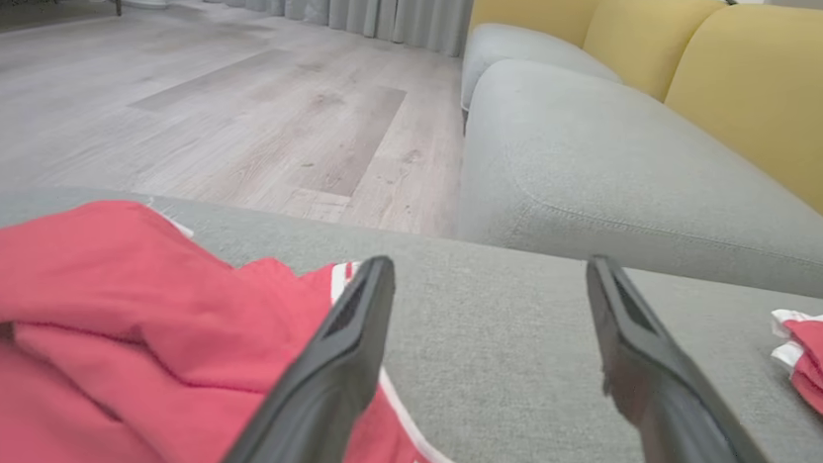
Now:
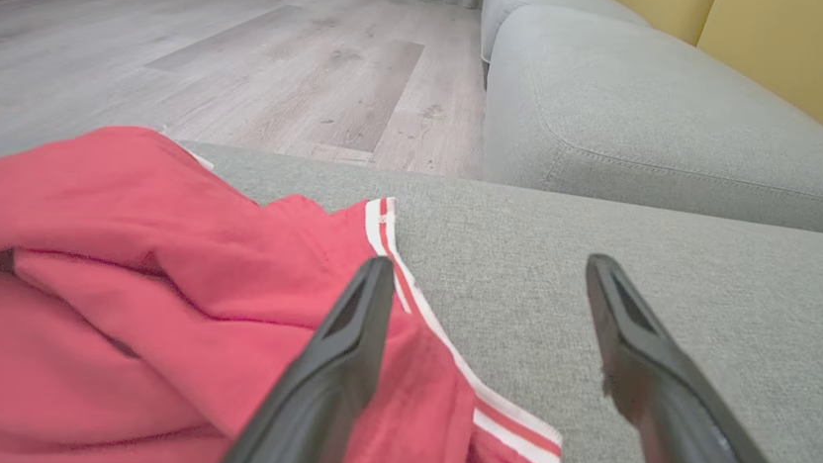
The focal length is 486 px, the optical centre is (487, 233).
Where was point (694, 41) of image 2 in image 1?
[662, 97]
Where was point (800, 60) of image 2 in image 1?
[758, 119]
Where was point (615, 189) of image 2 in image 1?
[578, 243]
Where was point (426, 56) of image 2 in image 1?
[408, 103]
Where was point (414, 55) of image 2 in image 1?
[396, 101]
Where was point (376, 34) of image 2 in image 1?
[360, 79]
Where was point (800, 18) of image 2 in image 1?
[757, 80]
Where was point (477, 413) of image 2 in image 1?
out of view
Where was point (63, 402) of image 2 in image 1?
[54, 458]
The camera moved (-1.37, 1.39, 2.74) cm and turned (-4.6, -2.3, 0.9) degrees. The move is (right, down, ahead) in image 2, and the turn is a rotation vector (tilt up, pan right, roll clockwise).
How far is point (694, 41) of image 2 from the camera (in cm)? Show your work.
Match in image 1: (662, 97)
Lens distortion: small
Corrected for the turn = (662, 97) rotated by (4.6, 2.3, -0.9) degrees = (687, 48)
Disparity in x = 687 - 694 = -7 px, too small to triangulate
Depth: about 150.6 cm
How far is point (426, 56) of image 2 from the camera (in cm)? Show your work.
Match in image 1: (408, 103)
Lens distortion: small
Corrected for the turn = (408, 103) rotated by (4.6, 2.3, -0.9) degrees = (424, 62)
Disparity in y = 62 - 56 = 6 px, too small to triangulate
Depth: about 198.5 cm
